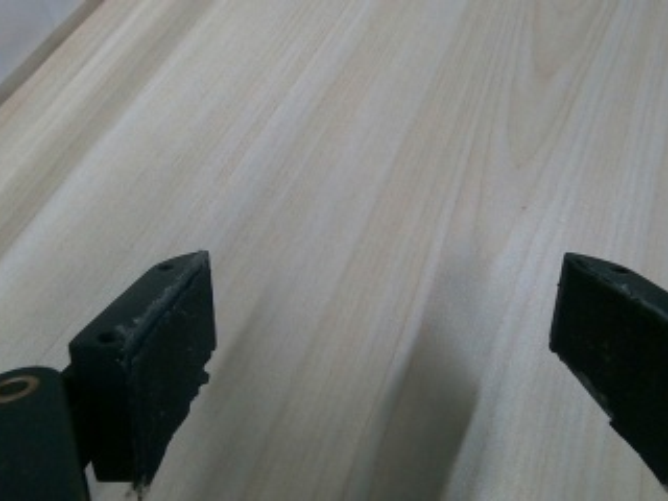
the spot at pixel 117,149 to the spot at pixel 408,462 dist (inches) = 4.7
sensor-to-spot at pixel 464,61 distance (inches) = 6.5
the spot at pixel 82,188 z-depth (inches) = 5.1
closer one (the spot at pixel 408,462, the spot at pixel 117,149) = spot at pixel 408,462
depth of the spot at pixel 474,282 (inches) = 5.3
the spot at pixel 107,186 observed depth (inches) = 5.2
